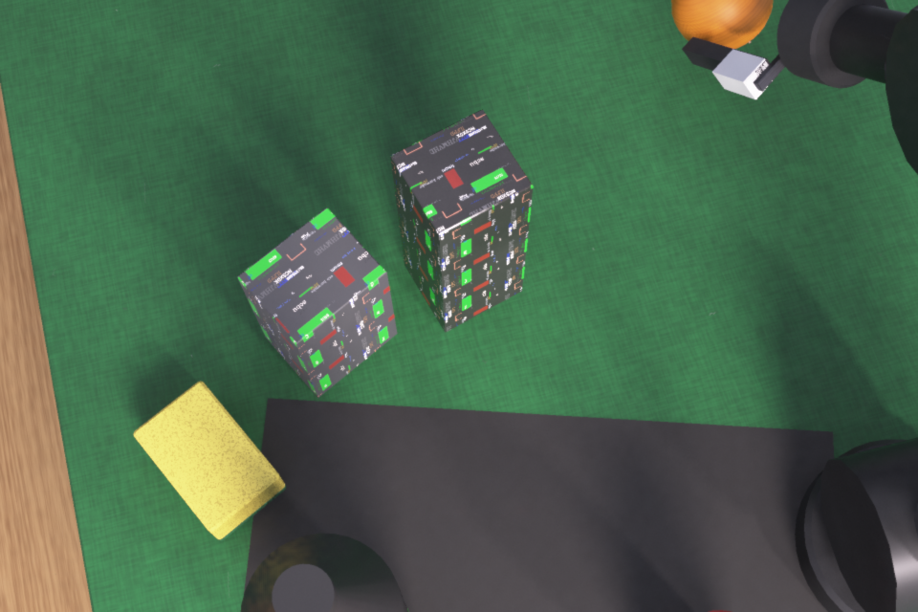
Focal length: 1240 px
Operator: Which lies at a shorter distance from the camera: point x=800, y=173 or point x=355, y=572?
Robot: Point x=355, y=572
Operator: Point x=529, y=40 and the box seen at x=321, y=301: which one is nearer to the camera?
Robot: The box seen at x=321, y=301
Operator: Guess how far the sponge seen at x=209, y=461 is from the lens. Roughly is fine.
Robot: 0.90 m
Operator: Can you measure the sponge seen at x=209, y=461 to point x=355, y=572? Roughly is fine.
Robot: 0.28 m
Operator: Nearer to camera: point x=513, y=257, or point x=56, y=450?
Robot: Point x=513, y=257
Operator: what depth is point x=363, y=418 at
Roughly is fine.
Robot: 0.95 m
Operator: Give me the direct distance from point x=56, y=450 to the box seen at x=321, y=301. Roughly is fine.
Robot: 0.97 m
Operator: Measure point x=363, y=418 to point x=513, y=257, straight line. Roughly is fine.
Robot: 0.17 m
